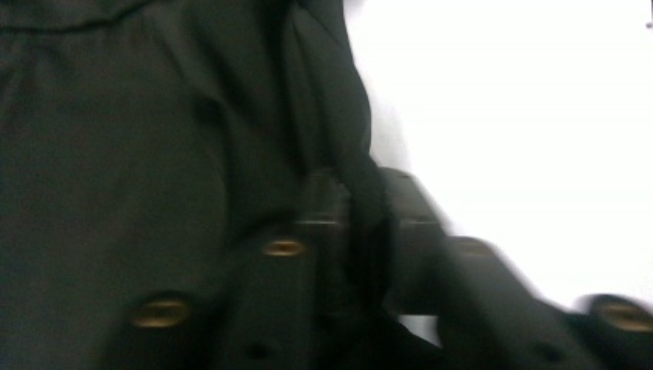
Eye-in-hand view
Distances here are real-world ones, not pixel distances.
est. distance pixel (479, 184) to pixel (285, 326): 8 centimetres.
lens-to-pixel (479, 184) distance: 11 centimetres.
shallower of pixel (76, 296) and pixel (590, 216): Pixel (590, 216).
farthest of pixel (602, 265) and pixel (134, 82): Pixel (134, 82).
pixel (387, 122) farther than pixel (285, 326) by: 6 centimetres.
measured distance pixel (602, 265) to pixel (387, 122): 8 centimetres.
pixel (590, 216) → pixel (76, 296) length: 19 centimetres.
